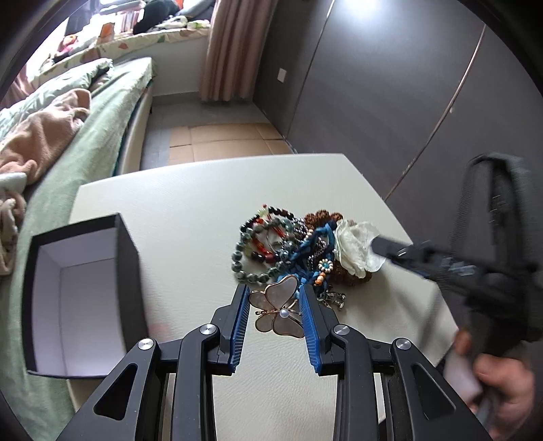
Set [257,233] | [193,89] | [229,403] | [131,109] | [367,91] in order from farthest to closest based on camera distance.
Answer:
[193,89] → [367,91] → [131,109] → [257,233] → [229,403]

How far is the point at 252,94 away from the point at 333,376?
1.853 metres

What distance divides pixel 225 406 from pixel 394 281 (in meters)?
0.220

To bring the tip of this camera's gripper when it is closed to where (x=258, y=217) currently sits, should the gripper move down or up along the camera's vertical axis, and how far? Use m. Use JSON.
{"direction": "up", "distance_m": 0.053}

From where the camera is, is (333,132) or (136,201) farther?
(333,132)

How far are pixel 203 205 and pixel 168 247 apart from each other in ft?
0.209

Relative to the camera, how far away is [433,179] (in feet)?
1.540

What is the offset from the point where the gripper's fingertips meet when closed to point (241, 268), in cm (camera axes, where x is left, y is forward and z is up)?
(2.8, 5.3, 0.5)

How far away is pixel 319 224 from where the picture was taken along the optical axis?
0.227 m

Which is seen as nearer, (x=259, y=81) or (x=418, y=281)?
(x=418, y=281)

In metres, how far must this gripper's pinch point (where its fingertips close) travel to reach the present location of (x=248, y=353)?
0.064

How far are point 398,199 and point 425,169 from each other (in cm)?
14.9

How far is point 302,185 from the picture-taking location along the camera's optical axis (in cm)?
27.6

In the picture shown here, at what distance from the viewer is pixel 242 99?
4.695 ft

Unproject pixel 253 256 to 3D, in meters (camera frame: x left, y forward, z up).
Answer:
(0.018, 0.196, -0.020)

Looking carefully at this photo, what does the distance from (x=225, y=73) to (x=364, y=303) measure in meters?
1.617

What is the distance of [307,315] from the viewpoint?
0.304ft

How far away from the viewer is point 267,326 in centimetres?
11.6

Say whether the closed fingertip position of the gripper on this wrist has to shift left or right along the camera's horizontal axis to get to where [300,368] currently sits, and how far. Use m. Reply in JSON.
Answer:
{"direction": "right", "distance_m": 0.023}

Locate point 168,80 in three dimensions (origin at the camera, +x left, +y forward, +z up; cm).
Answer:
(78.5, 110.2, 116.5)

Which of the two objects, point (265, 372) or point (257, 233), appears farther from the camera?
point (257, 233)

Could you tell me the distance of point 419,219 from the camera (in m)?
0.543

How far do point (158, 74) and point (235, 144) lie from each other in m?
0.924

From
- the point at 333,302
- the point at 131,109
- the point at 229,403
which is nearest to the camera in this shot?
the point at 229,403

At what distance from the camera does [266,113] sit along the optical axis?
1338 millimetres

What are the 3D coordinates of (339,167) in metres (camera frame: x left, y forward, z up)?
(-0.111, 0.323, 0.114)

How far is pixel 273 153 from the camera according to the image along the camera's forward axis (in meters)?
1.090
